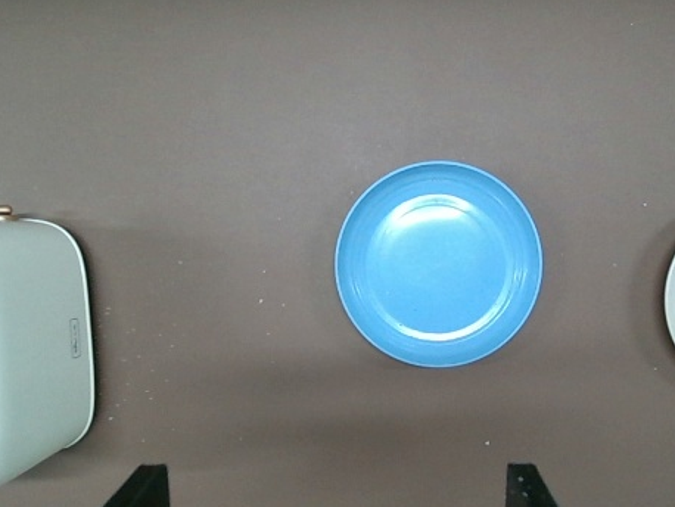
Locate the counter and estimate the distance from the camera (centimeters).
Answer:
[342,49], 57.0 centimeters

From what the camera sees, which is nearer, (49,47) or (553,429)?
(553,429)

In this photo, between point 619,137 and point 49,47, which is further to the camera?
point 49,47

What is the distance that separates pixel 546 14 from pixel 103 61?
445 mm

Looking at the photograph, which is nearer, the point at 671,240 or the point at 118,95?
the point at 671,240

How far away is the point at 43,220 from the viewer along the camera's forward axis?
0.600 metres

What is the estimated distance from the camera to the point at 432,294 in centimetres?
55.8

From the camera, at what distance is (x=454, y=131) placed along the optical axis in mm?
562

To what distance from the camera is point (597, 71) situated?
54.8 cm

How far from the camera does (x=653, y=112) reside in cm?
54.4

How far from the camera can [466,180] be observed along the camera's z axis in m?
0.547

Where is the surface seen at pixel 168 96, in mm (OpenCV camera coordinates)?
(-168, -158, 586)

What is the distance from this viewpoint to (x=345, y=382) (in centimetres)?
57.8

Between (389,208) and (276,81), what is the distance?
0.560 feet

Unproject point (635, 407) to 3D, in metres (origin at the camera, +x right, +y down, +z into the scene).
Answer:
(0.301, 0.155, 0.552)

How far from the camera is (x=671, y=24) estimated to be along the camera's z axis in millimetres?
541

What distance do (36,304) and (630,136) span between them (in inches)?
22.49

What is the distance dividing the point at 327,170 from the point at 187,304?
196mm
